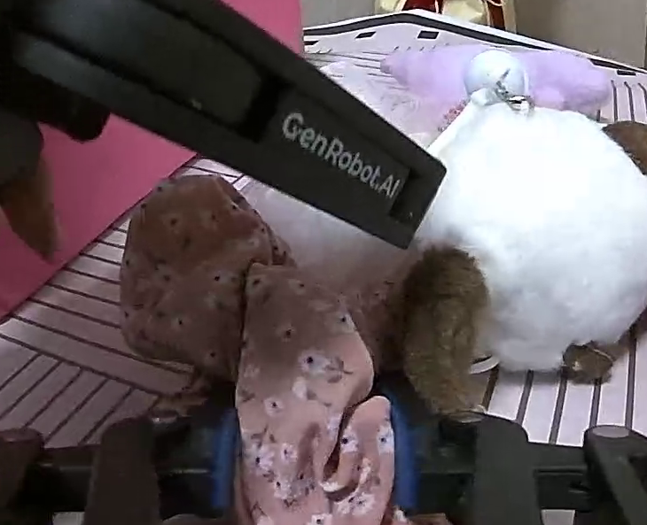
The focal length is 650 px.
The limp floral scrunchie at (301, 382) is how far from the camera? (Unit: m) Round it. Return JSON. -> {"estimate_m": 0.11}
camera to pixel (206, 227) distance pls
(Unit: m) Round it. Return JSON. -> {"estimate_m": 0.15}
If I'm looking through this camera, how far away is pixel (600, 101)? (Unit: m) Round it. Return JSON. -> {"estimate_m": 0.30}
